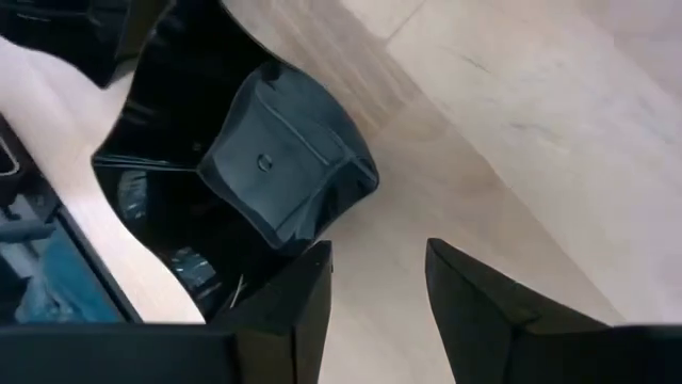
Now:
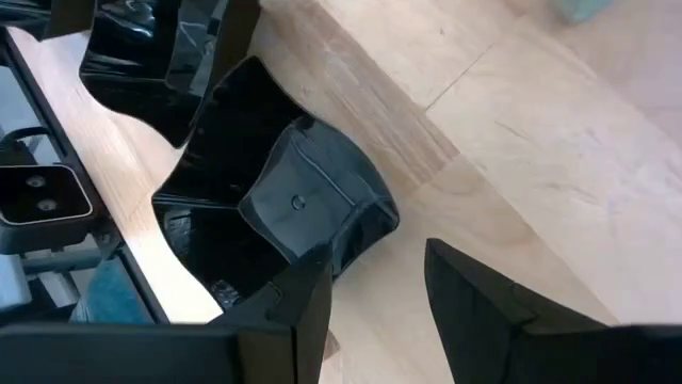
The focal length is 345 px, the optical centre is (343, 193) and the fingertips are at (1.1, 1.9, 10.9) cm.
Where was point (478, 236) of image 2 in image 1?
[444, 184]
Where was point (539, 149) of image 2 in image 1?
[505, 85]
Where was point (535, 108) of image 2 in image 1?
[502, 38]
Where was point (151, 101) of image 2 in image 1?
[71, 37]
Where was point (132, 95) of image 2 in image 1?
[46, 29]
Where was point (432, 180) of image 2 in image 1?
[391, 124]
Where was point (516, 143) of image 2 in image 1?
[481, 79]
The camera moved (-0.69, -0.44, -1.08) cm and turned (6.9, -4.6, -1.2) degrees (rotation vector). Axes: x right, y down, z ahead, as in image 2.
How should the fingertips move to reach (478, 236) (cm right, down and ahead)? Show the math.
Same point in image 1: (444, 184)
Lens distortion: small
With the camera's turn undone = (444, 184) rotated by (-6.9, 4.6, 1.2) degrees = (475, 228)
Parallax in y = 228 - 236 = -8 px, too small to triangulate
Estimated depth ≈ 12.1 cm
Right of the camera = (x - centre x) · depth / focal length = (478 - 343) · 12.1 / 345 = 4.7 cm
Down from the camera = (y - centre y) · depth / focal length = (236 - 193) · 12.1 / 345 = 1.5 cm
From the fingertips = (right, down, depth) - fingertips = (4.7, 1.5, 12.1) - (1.1, 1.9, 10.9) = (3.6, -0.4, 1.2) cm
Between the fingers? maybe
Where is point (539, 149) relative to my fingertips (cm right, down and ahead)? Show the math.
Same point in image 1: (505, 85)
Lens distortion: small
With the camera's turn undone = (505, 85) rotated by (-6.9, 4.6, 1.2) degrees = (537, 129)
Parallax in y = 129 - 149 = -20 px
Pixels from centre = 129 - 193 = -64 px
Depth = (focal length · move down - pixels from centre · move ahead) / parallax = (345 · (-0.44) - (-64) · (-1.08)) / (-20) = (-151.8 - 69.12) / (-20) = -220.92 / (-20) = 11.0 cm
Right of the camera = (x - centre x) · depth / focal length = (539 - 343) · 11.0 / 345 = 6.2 cm
Down from the camera = (y - centre y) · depth / focal length = (149 - 193) · 11.0 / 345 = -1.4 cm
From the fingertips = (right, down, depth) - fingertips = (6.2, -1.4, 11.0) - (1.1, 1.9, 10.9) = (5.1, -3.3, 0.1) cm
Between the fingers? no
